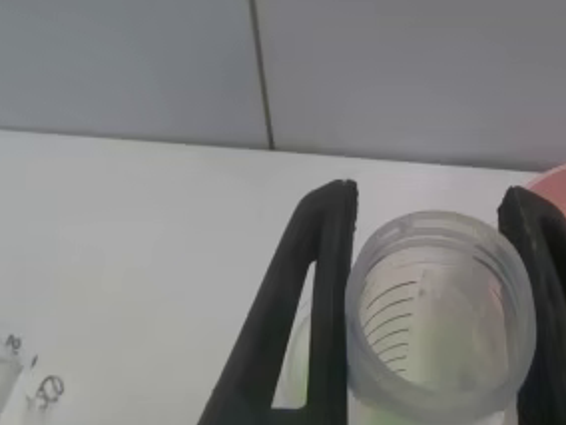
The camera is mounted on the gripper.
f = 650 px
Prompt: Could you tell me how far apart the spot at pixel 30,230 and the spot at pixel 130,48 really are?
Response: Roughly 129 millimeters.

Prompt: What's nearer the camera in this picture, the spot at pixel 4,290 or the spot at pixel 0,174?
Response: Should be the spot at pixel 4,290.

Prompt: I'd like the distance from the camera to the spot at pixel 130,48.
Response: The depth is 418 millimeters.

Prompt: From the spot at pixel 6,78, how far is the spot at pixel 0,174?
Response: Best guess: 64 millimeters.

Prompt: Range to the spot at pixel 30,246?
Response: I'd say 420 millimeters.

